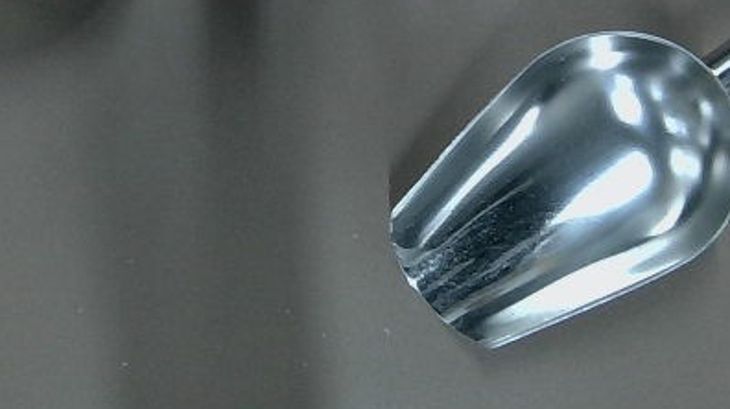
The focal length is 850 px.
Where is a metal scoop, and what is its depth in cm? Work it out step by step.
Location: (596, 175)
Endpoints: (635, 33), (728, 220)
Span in the image = √((728 - 635)² + (220 - 33)²) = 209 px
Physical span ≈ 7.9 cm
Depth = focal length · physical span / span in the image = 850 · 7.9 / 209 = 32.1 cm
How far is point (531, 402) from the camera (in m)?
0.363
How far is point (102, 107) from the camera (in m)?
0.375
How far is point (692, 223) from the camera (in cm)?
33.1
